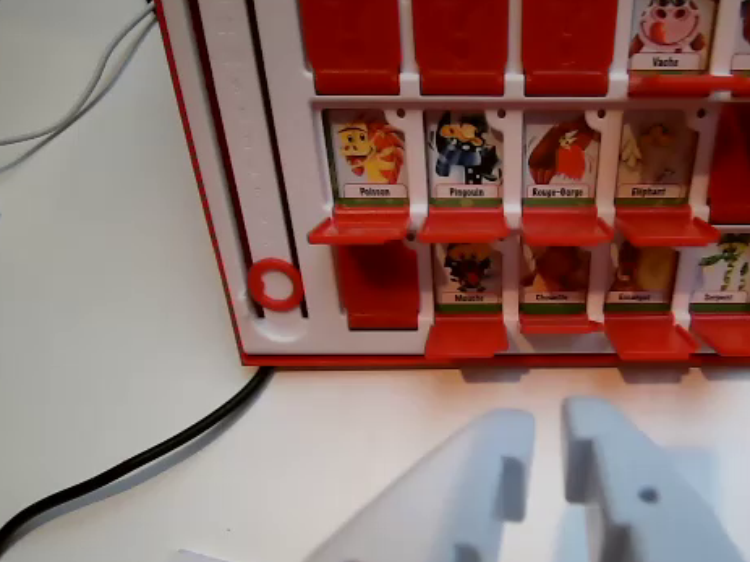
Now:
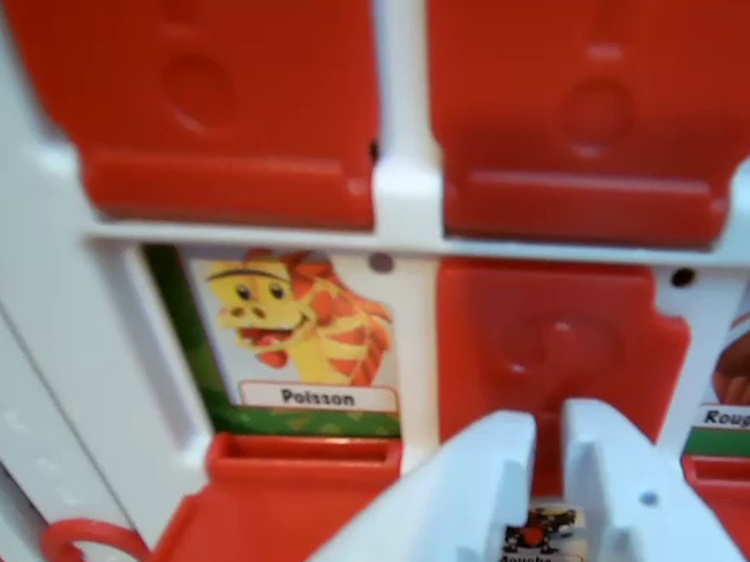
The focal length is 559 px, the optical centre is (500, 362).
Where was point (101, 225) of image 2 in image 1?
[316, 95]
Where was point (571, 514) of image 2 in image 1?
[488, 260]
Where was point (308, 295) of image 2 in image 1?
[373, 138]
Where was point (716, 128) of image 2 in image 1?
[493, 54]
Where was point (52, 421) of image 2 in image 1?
[272, 195]
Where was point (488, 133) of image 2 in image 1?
[431, 59]
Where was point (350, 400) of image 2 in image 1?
[388, 192]
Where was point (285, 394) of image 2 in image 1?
[361, 190]
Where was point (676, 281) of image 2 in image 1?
[499, 115]
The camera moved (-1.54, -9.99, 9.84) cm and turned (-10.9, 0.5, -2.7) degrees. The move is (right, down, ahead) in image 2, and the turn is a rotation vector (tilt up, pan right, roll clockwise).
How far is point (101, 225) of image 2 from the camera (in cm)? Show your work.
In image 1: (316, 95)
Lens distortion: small
With the camera's turn undone = (316, 95) rotated by (10.9, -0.5, 2.7) degrees = (305, -62)
Parallax in y = -62 − 225 = -287 px
Pixels from centre = -62 − 362 = -424 px
Depth = (focal length × move down − pixels from centre × move ahead) / parallax = (559 × (-9.99) − (-424) × 9.84) / (-287) = (-5584.41 − (-4172.16)) / (-287) = -1412.25 / (-287) = 4.9 cm
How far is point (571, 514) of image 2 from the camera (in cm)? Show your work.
In image 1: (488, 260)
Lens distortion: small
With the camera's turn undone = (488, 260) rotated by (10.9, -0.5, 2.7) degrees = (490, 144)
Parallax in y = 144 − 514 = -370 px
Pixels from centre = 144 − 362 = -218 px
Depth = (focal length × move down − pixels from centre × move ahead) / parallax = (559 × (-9.99) − (-218) × 9.84) / (-370) = (-5584.41 − (-2145.12)) / (-370) = -3439.29 / (-370) = 9.3 cm
